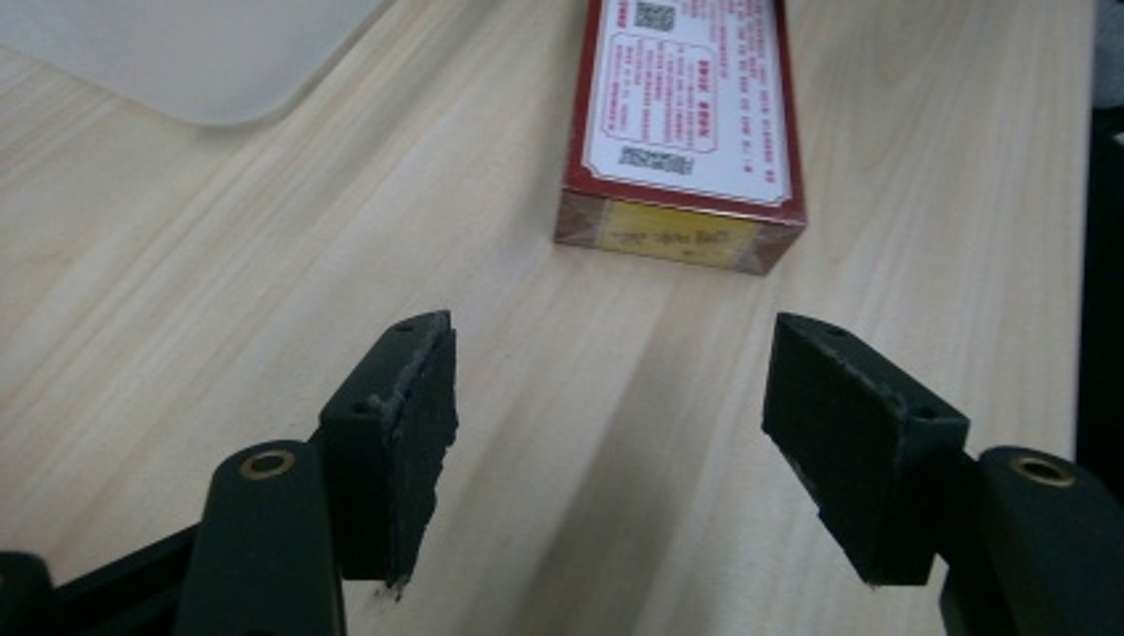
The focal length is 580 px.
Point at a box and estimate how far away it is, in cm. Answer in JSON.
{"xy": [679, 184], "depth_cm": 13.7}
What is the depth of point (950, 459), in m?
0.068
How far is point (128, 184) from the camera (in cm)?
14.9
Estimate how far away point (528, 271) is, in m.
0.150
